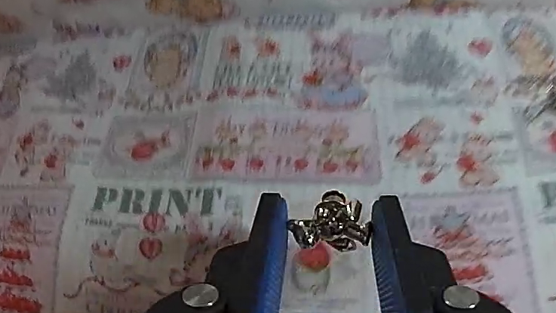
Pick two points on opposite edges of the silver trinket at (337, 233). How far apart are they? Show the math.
True size ≈ 1.8 cm
Endpoints: (315, 206), (351, 250)
Size in pixels = √((351 − 315)² + (250 − 206)²) = 57 px
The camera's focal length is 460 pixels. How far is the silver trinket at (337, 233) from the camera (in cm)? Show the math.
Depth = focal length × true size ÷ size in pixels = 460 × 1.8 ÷ 57 = 14.5 cm
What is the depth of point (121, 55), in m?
0.22
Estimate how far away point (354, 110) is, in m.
0.19
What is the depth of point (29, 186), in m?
0.17
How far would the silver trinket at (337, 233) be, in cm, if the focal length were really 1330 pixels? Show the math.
Depth = focal length × true size ÷ size in pixels = 1330 × 1.8 ÷ 57 = 42.0 cm
